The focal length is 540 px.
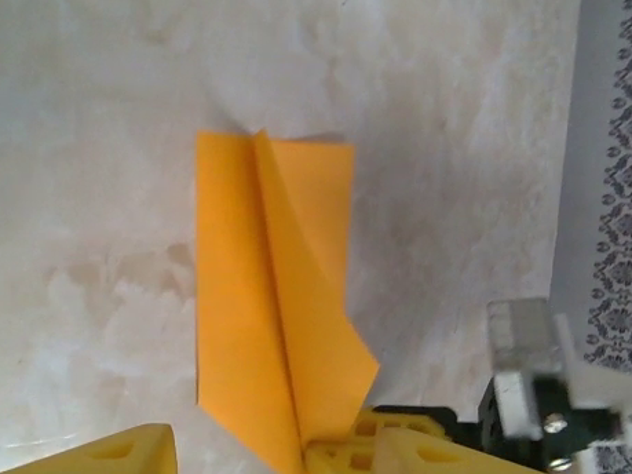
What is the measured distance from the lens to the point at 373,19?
27.8cm

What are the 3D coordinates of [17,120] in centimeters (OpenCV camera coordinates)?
(-7.6, -3.0, 13.3)

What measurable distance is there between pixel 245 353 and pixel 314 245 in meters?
0.062

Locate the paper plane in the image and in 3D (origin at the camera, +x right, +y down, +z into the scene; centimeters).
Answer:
[260, 279], at (-2.2, 1.7, 21.9)

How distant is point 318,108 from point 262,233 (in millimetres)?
66

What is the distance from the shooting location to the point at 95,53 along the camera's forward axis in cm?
15.1

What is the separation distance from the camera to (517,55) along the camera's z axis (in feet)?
1.584

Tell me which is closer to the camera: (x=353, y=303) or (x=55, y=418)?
(x=55, y=418)

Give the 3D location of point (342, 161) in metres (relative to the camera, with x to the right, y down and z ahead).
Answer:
(0.012, -0.036, 0.264)

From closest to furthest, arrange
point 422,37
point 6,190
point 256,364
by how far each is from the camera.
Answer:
1. point 6,190
2. point 256,364
3. point 422,37

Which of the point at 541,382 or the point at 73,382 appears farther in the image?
the point at 541,382

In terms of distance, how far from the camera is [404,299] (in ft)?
1.105

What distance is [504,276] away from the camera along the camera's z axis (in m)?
0.511

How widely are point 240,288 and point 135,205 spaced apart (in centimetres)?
5.9

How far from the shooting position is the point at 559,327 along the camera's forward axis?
204mm

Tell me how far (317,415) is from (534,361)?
0.097 meters

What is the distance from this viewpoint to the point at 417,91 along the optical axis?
32.7cm

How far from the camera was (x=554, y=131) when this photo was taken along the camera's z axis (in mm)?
621
